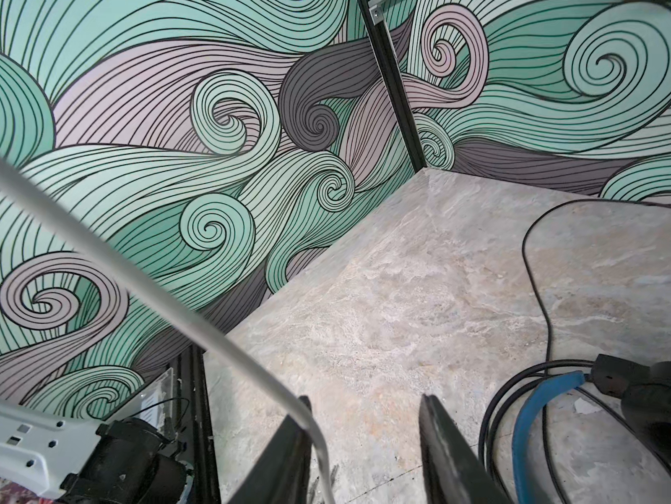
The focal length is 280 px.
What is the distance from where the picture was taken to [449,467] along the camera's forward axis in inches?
2.67

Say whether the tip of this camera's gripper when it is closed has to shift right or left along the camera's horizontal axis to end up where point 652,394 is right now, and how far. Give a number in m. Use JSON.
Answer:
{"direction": "right", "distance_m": 0.235}

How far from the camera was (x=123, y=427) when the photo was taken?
14.74 inches

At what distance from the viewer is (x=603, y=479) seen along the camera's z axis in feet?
0.76

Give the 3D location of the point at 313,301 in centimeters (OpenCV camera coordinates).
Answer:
(-4.2, 9.7, 60.9)

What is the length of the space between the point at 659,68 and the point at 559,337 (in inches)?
13.41

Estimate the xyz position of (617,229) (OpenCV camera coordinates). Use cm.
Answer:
(41.7, -3.1, 37.6)

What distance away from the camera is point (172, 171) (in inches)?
23.25

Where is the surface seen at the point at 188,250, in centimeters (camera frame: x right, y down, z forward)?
(-31.3, -0.4, 65.0)

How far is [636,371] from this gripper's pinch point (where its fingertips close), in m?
0.29

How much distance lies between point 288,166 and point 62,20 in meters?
0.39

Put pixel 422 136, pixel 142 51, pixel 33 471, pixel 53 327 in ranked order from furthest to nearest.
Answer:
pixel 422 136 > pixel 53 327 > pixel 142 51 > pixel 33 471

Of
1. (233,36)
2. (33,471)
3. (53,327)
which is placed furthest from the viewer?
(53,327)

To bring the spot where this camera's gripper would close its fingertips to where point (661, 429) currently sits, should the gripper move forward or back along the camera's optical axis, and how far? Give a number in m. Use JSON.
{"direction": "forward", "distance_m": 0.108}

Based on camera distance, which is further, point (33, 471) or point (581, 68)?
point (581, 68)

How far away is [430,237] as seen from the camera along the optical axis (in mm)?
567

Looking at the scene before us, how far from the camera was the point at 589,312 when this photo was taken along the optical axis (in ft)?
1.07

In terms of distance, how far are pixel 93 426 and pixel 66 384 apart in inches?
15.23

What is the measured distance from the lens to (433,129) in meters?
0.71

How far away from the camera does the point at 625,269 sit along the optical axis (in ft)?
1.10

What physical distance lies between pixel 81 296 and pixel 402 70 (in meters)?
0.82

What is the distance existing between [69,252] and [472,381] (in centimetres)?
70.5

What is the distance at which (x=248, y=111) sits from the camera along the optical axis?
24.00 inches

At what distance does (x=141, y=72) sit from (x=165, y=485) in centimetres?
59.6

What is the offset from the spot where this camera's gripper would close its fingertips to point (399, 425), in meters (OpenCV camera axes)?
(0.073, 0.155, 0.258)

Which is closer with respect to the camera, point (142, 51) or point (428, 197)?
point (142, 51)

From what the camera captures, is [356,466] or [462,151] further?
[462,151]
